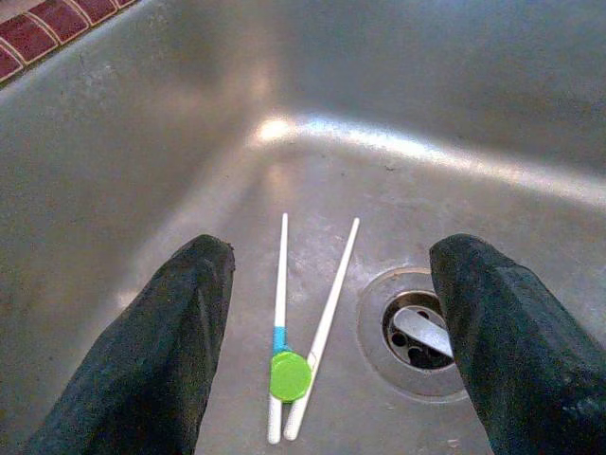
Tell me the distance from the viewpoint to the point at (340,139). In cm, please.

31.2 cm.

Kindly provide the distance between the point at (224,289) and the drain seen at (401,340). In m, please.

0.187 m.

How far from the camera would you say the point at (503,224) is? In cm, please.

27.7 cm.

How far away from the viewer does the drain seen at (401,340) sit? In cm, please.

24.8 cm.

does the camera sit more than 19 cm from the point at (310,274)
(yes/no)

Yes.

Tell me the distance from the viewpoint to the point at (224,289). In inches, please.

3.6 in.

